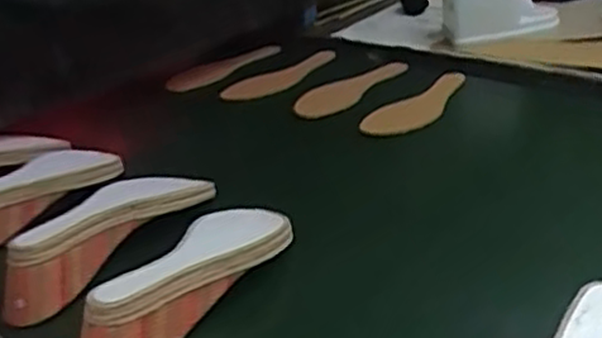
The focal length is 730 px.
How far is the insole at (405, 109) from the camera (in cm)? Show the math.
Edge pixels: (360, 132), (465, 76)
True span ≈ 17.1 cm
Span in pixels = √((465 - 360)² + (132 - 76)²) = 119 px
Depth = focal length · true span / span in pixels = 730 · 17.1 / 119 = 104.9 cm
